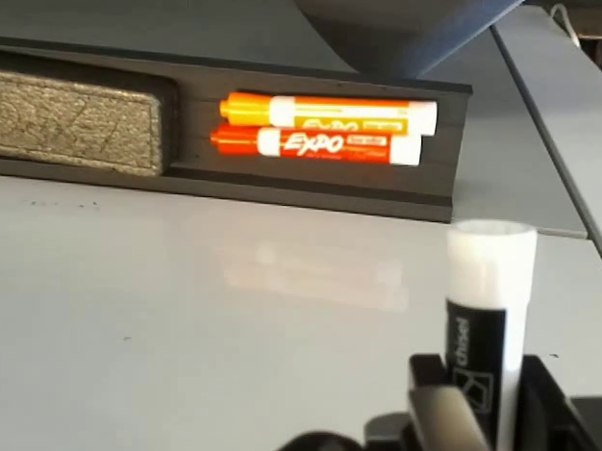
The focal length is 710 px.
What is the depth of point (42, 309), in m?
0.316
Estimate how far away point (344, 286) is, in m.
0.355
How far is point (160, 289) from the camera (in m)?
0.337
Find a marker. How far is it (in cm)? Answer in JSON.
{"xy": [489, 245], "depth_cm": 13.9}
